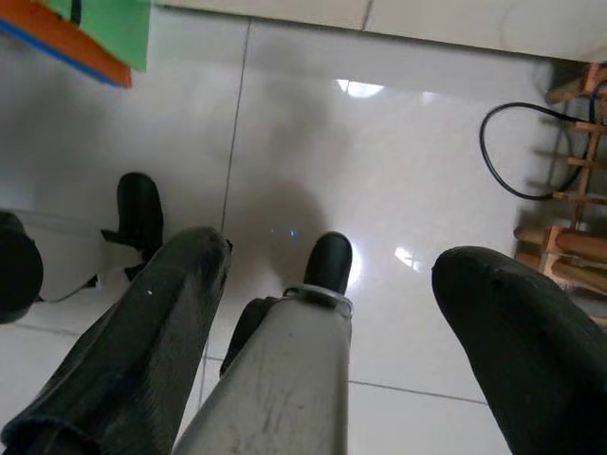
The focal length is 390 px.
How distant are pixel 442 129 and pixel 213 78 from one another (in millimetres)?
380

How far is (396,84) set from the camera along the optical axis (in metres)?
0.607

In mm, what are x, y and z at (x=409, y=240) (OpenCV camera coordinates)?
(179, 27, 627)

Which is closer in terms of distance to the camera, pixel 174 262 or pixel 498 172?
pixel 174 262

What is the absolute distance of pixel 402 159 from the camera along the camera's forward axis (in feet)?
2.024

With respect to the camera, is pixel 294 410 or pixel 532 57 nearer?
pixel 294 410

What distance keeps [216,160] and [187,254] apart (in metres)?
0.578

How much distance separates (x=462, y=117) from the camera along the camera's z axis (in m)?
0.607

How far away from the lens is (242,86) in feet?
2.037

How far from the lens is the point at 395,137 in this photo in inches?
24.18

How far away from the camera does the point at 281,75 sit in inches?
24.24

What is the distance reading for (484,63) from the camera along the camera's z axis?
59.8 cm

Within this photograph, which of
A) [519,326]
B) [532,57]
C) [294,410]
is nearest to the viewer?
[519,326]

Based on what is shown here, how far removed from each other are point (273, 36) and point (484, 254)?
0.616 metres

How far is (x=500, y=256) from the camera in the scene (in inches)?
3.22

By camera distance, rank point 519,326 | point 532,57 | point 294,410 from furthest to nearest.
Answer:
1. point 532,57
2. point 294,410
3. point 519,326

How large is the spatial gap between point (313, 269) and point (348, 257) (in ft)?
0.200

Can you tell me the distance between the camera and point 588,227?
2.009 feet

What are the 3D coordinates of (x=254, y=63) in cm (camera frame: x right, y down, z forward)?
(-7.4, -26.0, 61.6)

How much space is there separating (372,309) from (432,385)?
0.166 m

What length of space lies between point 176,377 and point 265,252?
575 millimetres

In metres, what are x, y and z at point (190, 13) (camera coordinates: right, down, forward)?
(-0.178, -0.340, 0.613)

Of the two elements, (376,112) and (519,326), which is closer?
(519,326)
